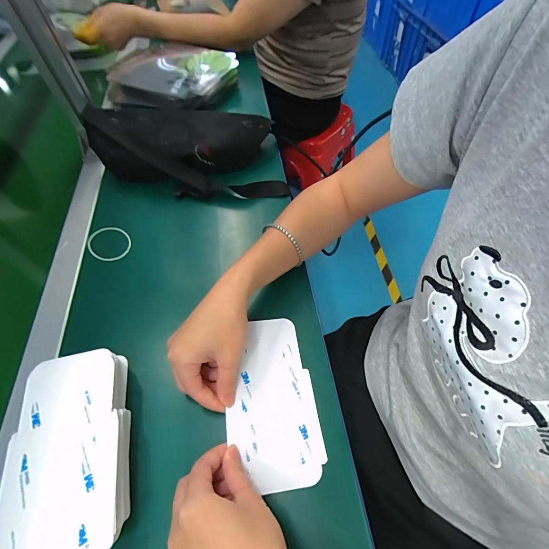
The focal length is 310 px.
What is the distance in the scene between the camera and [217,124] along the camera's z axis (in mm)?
486

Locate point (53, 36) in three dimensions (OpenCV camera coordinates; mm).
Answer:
(-283, -304, 393)

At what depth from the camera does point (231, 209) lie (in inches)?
18.44

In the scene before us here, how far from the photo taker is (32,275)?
742 millimetres

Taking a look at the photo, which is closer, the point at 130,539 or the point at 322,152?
the point at 130,539

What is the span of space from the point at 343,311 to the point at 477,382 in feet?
3.05

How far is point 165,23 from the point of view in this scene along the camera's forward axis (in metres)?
0.61

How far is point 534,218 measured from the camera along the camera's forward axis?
0.18 metres

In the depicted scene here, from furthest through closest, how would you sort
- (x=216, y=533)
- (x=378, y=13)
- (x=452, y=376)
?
1. (x=378, y=13)
2. (x=452, y=376)
3. (x=216, y=533)

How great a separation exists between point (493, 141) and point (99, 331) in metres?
0.41

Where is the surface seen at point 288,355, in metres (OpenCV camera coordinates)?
(0.015, 0.088, 0.337)

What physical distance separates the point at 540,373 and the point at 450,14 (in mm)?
1738

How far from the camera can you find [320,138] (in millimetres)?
963

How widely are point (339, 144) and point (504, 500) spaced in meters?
1.00

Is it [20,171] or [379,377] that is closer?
[379,377]

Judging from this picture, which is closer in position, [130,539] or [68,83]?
[130,539]

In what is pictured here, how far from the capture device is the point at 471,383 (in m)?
0.23

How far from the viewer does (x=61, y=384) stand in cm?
28.0

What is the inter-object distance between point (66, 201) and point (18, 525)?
2.947 feet

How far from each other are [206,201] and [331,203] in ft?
0.66

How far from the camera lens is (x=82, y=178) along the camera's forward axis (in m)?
0.51

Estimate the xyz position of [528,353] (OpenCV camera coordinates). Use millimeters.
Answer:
(159, 49, 192)

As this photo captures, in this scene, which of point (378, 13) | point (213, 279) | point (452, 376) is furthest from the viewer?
point (378, 13)
